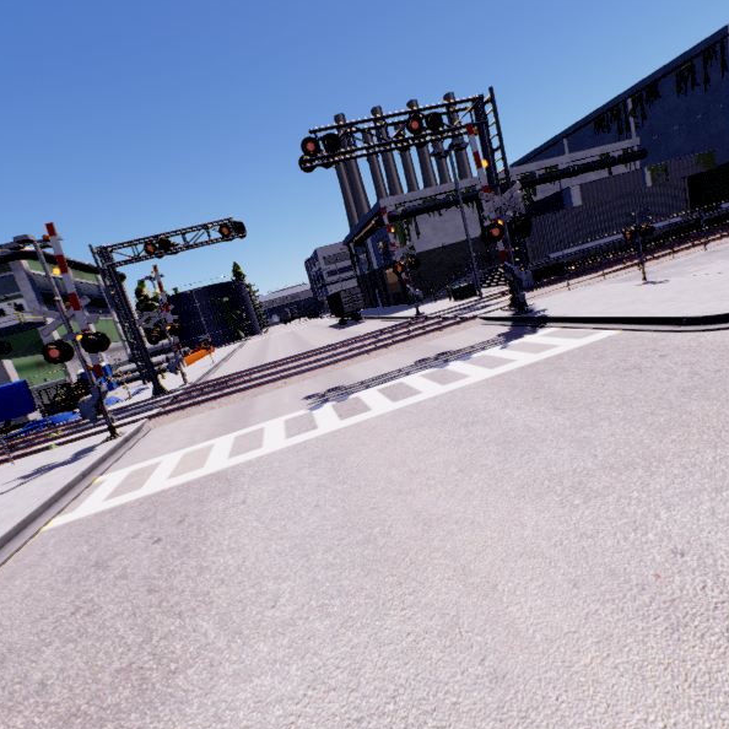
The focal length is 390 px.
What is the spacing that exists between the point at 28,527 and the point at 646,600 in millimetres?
10748

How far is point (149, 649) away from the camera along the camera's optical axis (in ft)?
13.1

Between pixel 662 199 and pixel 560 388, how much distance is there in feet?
85.7

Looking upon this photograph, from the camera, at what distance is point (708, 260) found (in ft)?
58.1

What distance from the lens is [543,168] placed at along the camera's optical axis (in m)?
42.2

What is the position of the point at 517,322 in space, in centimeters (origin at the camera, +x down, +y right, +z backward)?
(-170, 614, -1577)

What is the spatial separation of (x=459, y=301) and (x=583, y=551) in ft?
89.3

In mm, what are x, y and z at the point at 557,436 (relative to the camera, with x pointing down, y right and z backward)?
(1093, 2944, -5954)

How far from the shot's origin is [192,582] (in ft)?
16.1

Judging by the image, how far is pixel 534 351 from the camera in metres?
11.0

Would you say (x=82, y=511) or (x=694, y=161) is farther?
(x=694, y=161)

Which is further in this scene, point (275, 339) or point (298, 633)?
point (275, 339)

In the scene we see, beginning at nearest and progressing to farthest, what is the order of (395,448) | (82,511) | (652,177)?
(395,448)
(82,511)
(652,177)

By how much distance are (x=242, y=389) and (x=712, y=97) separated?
49.5 metres

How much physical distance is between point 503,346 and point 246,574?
1032cm

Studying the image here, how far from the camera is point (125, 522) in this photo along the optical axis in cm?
730

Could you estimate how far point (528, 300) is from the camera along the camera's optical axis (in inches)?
764

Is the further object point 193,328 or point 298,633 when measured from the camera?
point 193,328

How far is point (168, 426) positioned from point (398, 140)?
14133 millimetres

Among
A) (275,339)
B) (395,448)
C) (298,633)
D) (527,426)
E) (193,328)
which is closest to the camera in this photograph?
(298,633)

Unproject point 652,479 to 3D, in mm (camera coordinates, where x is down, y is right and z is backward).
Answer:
(1295, 3248, -4398)

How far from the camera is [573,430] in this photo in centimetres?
600

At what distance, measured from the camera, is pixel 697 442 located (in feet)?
15.9
